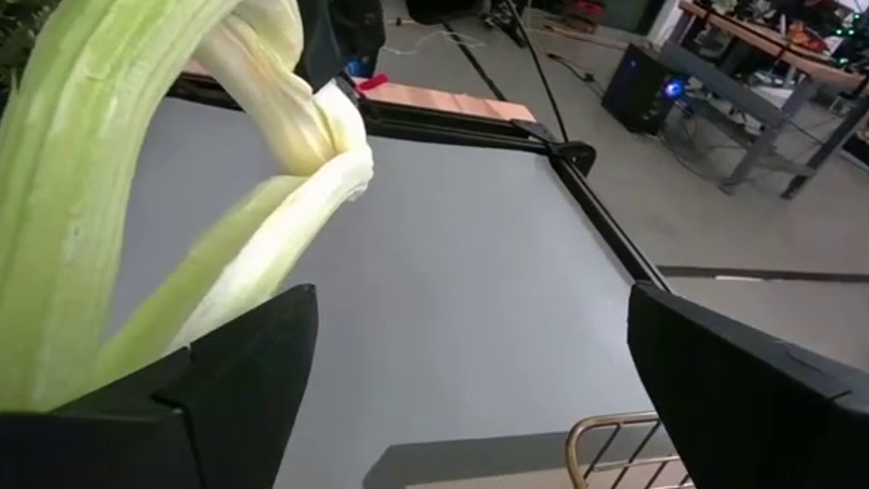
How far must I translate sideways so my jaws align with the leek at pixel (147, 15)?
0.062 metres left.
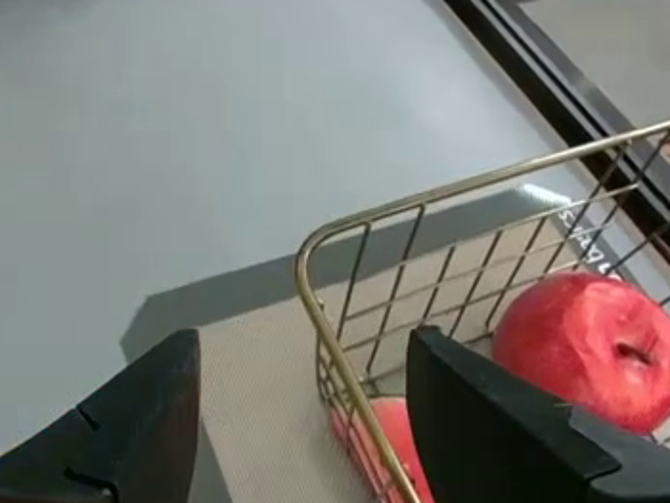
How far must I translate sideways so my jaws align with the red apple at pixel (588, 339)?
0.129 metres right.
